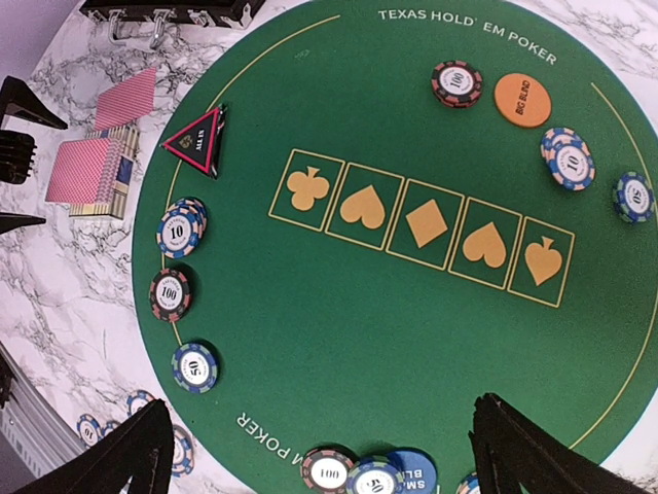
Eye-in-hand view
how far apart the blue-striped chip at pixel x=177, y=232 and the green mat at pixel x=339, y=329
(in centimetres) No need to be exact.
15 cm
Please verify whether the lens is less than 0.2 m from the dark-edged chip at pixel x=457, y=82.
no
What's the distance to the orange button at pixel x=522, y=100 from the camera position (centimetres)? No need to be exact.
23 cm
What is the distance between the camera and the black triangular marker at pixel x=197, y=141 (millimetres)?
277 mm
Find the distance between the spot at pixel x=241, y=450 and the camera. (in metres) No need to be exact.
0.24 m
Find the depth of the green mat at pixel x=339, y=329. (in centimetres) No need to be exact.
24 cm
